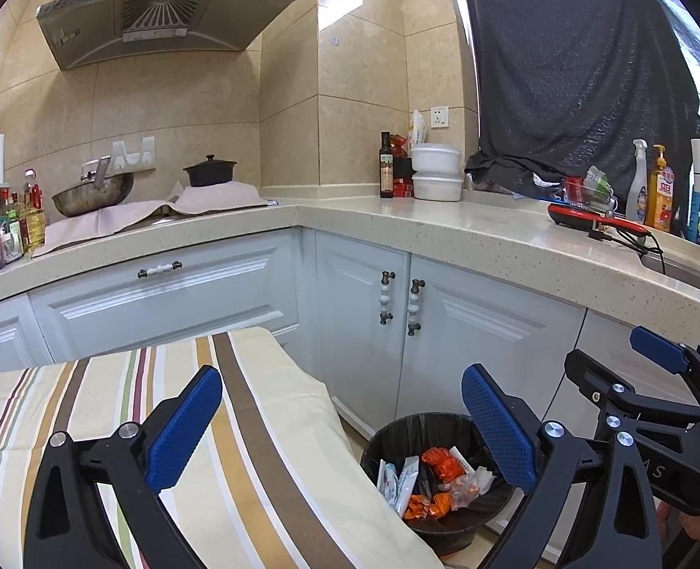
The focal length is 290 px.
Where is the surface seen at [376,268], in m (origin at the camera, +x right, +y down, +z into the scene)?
(0.059, -0.034, 0.639)

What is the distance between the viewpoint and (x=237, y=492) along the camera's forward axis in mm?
207

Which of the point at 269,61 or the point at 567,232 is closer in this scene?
the point at 567,232

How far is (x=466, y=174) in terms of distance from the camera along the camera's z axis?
949 millimetres

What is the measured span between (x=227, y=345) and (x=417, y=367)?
1.291 ft

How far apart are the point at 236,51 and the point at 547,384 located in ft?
5.296

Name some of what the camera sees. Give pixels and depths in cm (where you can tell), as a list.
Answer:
- striped tablecloth (255,454): 25.4 cm
- black pot (208,169): 84.2 cm
- wok (94,194)

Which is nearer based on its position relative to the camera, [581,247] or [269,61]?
[581,247]

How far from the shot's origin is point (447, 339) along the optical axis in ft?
1.747

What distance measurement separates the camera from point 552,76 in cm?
63.1

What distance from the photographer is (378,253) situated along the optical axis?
24.39 inches

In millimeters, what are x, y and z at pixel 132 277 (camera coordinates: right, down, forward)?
(-521, -17, 566)

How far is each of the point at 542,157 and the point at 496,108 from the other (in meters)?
0.278

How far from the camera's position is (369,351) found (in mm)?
732

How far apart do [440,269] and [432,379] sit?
23.7 centimetres

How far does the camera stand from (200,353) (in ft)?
1.394

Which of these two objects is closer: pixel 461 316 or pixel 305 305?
pixel 461 316

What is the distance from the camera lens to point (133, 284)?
574 millimetres
